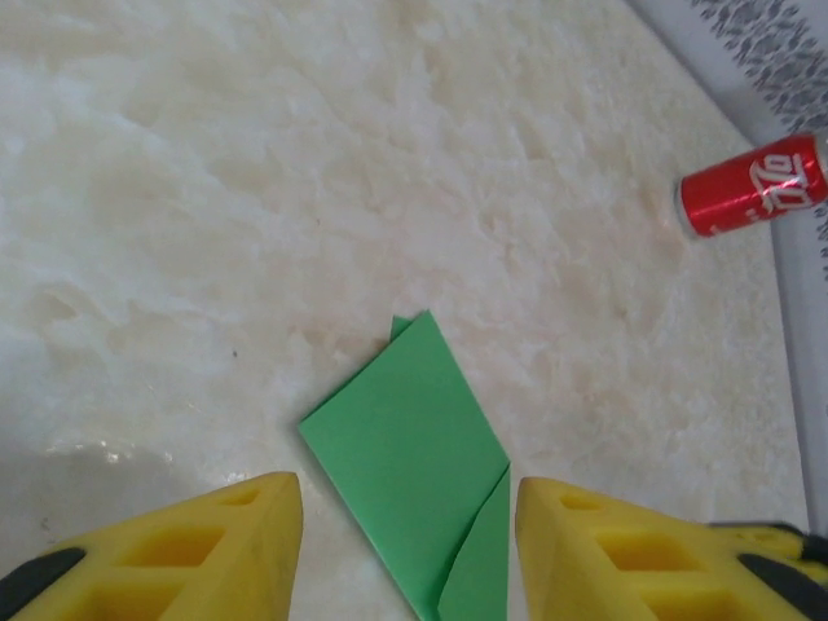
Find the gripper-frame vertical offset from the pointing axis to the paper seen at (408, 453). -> Down: 9.1 centimeters.
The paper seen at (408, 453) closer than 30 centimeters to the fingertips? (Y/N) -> Y.
